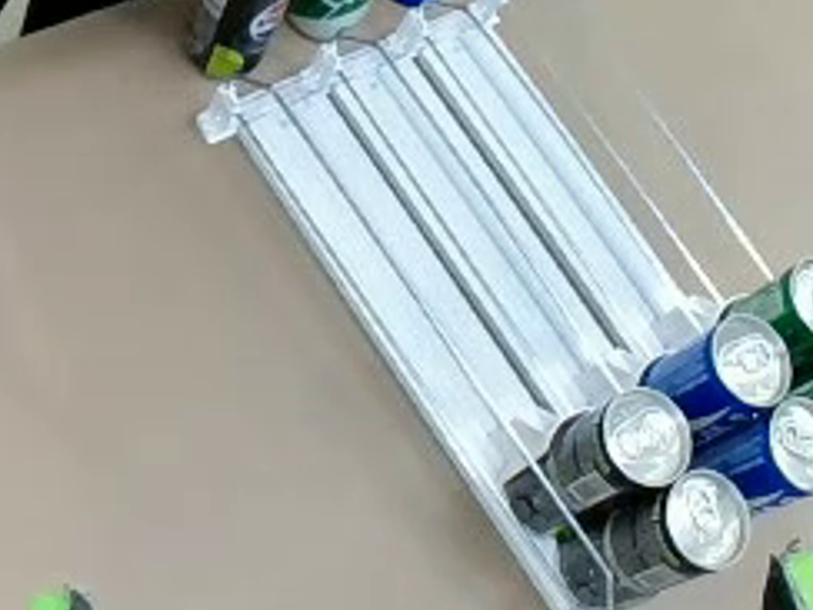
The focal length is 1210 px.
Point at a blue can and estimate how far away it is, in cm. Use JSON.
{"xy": [724, 381], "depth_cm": 59.9}
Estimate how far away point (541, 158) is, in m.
0.795
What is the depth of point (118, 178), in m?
0.688
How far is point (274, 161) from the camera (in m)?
0.721
